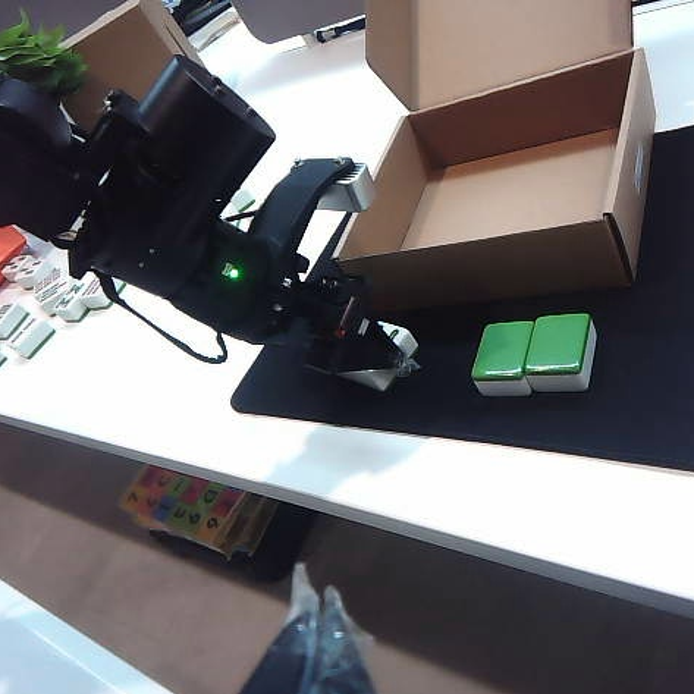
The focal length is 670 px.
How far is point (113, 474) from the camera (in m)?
1.811
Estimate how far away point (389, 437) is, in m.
0.436
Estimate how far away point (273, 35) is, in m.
1.051
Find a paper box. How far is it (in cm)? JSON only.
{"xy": [511, 175], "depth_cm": 55.8}
